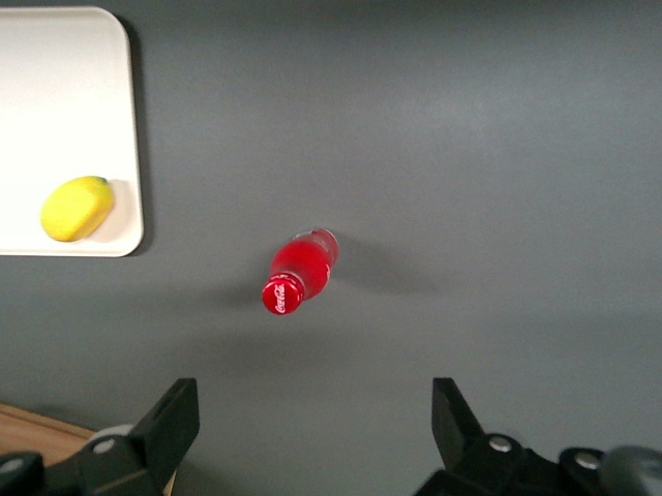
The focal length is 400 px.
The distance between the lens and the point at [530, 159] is 42.6 centimeters.
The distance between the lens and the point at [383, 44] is 41.4 centimeters.
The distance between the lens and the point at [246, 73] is 42.5 centimeters.
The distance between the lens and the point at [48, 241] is 46.5 centimeters.
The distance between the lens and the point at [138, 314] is 47.8 centimeters.
